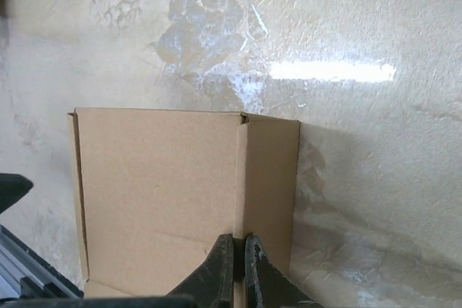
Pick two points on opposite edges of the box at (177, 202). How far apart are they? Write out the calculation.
True size ≈ 12.3 cm
Edges: (76, 202), (293, 202)
Size in the image = 293 − 76 = 217 px
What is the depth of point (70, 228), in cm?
39.0
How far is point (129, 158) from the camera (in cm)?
16.5
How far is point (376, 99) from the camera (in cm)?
15.2
